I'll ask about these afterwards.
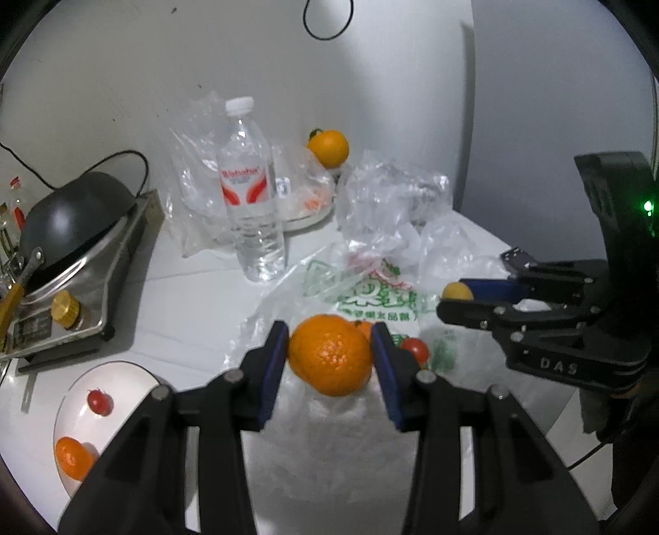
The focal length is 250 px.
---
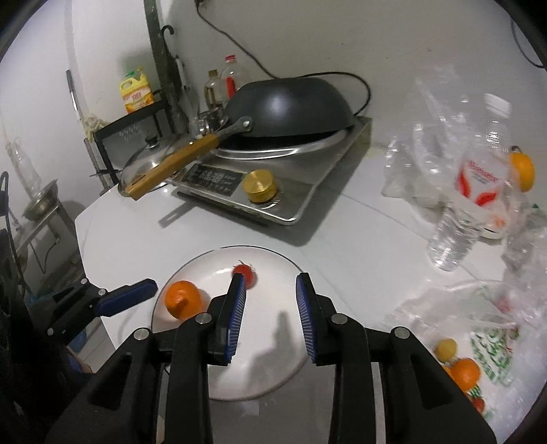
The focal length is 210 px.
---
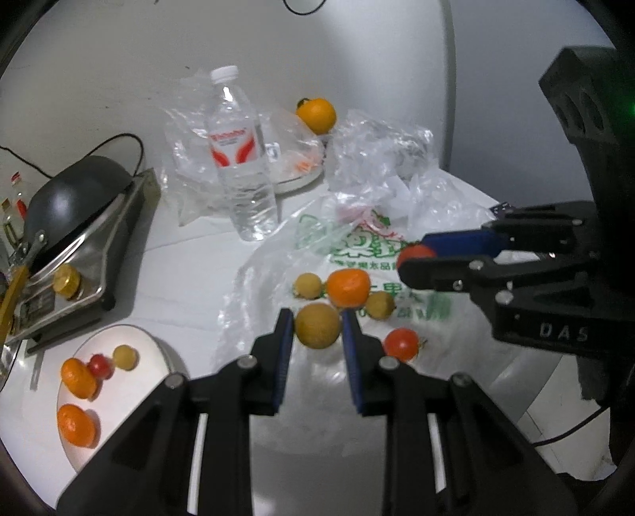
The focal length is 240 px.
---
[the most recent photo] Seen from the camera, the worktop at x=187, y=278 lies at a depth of 27.8 centimetres.
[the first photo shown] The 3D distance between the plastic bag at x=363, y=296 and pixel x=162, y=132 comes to 56.0 centimetres.
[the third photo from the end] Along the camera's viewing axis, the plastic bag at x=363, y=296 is 29.7 centimetres out.
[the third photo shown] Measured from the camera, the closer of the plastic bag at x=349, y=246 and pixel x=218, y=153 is pixel x=218, y=153.
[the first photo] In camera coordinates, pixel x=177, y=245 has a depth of 41.3 centimetres.
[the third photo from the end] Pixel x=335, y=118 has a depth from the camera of 57.2 centimetres.
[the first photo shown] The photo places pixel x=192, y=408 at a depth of 6.4 centimetres.
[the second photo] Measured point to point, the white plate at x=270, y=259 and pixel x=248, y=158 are 16.8 centimetres apart.
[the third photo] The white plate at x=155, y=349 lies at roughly 16.7 centimetres from the camera.
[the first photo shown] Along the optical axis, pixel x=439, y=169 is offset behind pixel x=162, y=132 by 35.9 centimetres.
